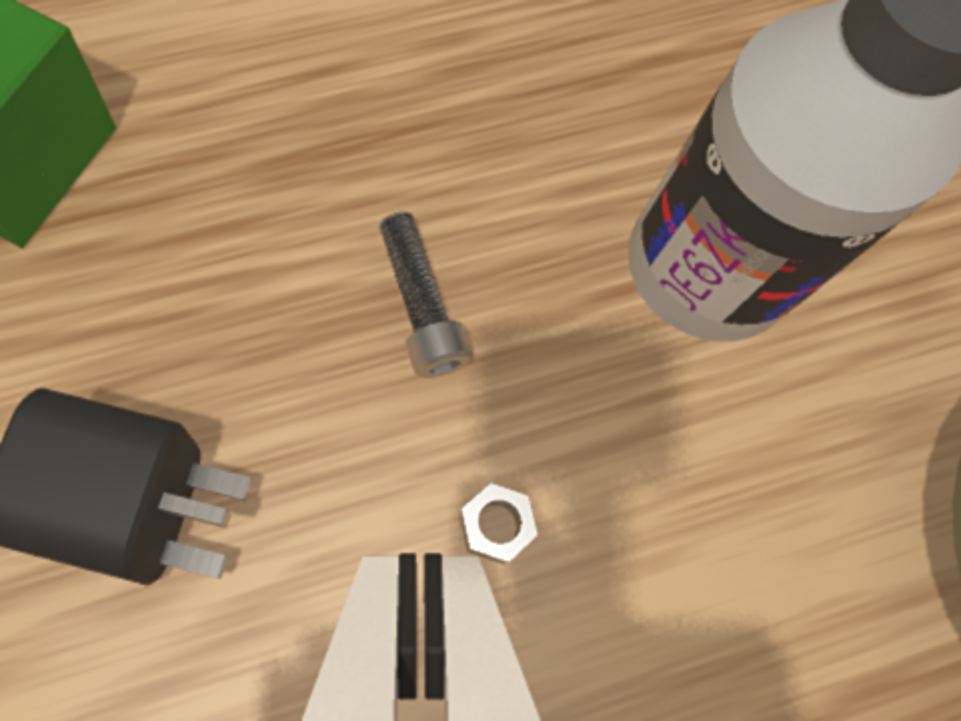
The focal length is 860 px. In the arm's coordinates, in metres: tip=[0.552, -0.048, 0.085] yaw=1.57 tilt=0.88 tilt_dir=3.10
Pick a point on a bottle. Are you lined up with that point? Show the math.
Bottle: at (811, 157)
Going straight down, the gripper lands at: (392, 616)
Gap right in the image ≈ 0.089 m
Gap up in the image ≈ 0.095 m
Image right, in the arm's axes = (cos(yaw), sin(yaw)) = (cos(1.57), sin(1.57)) = (0.001, 1.000)
Image up, in the arm's axes = (-sin(yaw), cos(yaw)) = (-1.000, 0.001)
Move = gap right × image right + gap up × image up = 0.089 × (0.001, 1.000) + 0.095 × (-1.000, 0.001) = (-0.095, 0.089) m
Goal = tip + move = (0.552, -0.048) + (-0.095, 0.089) = (0.457, 0.041) m
Length of the move = √((-0.095)² + 0.089²) = 0.130 m
Lined up (within 0.02 m)? 0.130 ≥ 0.02, so no
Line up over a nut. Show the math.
Nut: at (513, 507)
Going straight down, the gripper lands at: (392, 616)
Gap right in the image ≈ 0.034 m
Gap up in the image ≈ 0.030 m
Image right, in the arm's axes = (cos(yaw), sin(yaw)) = (cos(1.57), sin(1.57)) = (0.001, 1.000)
Image up, in the arm's axes = (-sin(yaw), cos(yaw)) = (-1.000, 0.001)
Move = gap right × image right + gap up × image up = 0.034 × (0.001, 1.000) + 0.030 × (-1.000, 0.001) = (-0.030, 0.034) m
Goal = tip + move = (0.552, -0.048) + (-0.030, 0.034) = (0.522, -0.014) m
Length of the move = √((-0.030)² + 0.034²) = 0.045 m
Lined up before the move (within 0.02 m)? 0.045 ≥ 0.02, so no
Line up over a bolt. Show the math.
Bolt: at (423, 301)
Going straight down, the gripper lands at: (392, 616)
Gap right in the image ≈ 0.008 m
Gap up in the image ≈ 0.091 m
Image right, in the arm's axes = (cos(yaw), sin(yaw)) = (cos(1.57), sin(1.57)) = (0.001, 1.000)
Image up, in the arm's axes = (-sin(yaw), cos(yaw)) = (-1.000, 0.001)
Move = gap right × image right + gap up × image up = 0.008 × (0.001, 1.000) + 0.091 × (-1.000, 0.001) = (-0.091, 0.008) m
Goal = tip + move = (0.552, -0.048) + (-0.091, 0.008) = (0.461, -0.040) m
Length of the move = √((-0.091)² + 0.008²) = 0.091 m
Lined up before the move (within 0.02 m)? 0.091 ≥ 0.02, so no
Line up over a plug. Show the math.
Plug: at (101, 489)
Going straight down, the gripper lands at: (392, 616)
Gap right in the image ≈ -0.073 m
Gap up in the image ≈ 0.027 m
Image right, in the arm's axes = (cos(yaw), sin(yaw)) = (cos(1.57), sin(1.57)) = (0.001, 1.000)
Image up, in the arm's axes = (-sin(yaw), cos(yaw)) = (-1.000, 0.001)
Move = gap right × image right + gap up × image up = -0.073 × (0.001, 1.000) + 0.027 × (-1.000, 0.001) = (-0.027, -0.073) m
Goal = tip + move = (0.552, -0.048) + (-0.027, -0.073) = (0.525, -0.121) m
Length of the move = √((-0.027)² + (-0.073)²) = 0.078 m
Lined up before the move (within 0.02 m)? 0.078 ≥ 0.02, so no
